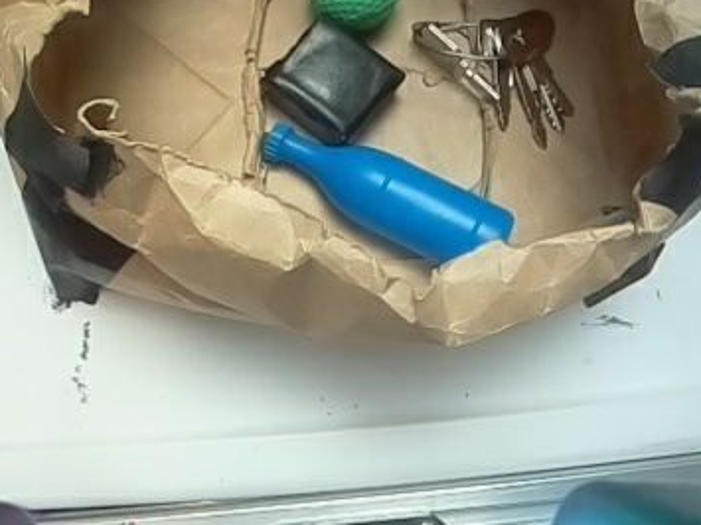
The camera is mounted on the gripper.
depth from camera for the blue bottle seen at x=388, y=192 It's about 27.7 cm away.
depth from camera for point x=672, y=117 It's about 21.6 cm away.
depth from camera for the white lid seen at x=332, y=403 It's about 28.5 cm away.
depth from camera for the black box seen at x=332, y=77 It's about 28.7 cm away.
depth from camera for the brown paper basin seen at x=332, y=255 It's about 17.9 cm away.
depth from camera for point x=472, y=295 It's about 19.3 cm away.
